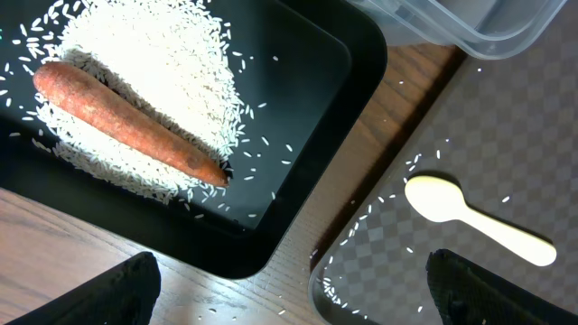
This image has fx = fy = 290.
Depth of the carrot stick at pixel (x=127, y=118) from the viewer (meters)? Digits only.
0.181
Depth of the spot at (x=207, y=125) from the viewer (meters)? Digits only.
0.206
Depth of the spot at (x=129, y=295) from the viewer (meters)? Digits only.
0.082
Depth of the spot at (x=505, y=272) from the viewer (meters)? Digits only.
0.266
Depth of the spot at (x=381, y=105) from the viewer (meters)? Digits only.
0.216
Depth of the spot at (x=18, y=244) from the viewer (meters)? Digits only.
0.227
